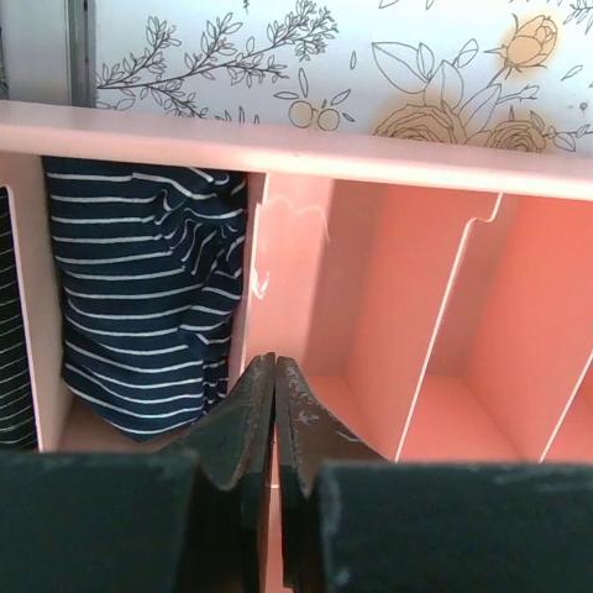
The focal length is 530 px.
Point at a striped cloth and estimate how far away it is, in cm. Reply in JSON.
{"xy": [146, 219], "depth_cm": 15.0}
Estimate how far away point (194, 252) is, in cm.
16.0
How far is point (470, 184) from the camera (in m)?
0.122
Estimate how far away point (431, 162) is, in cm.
12.3
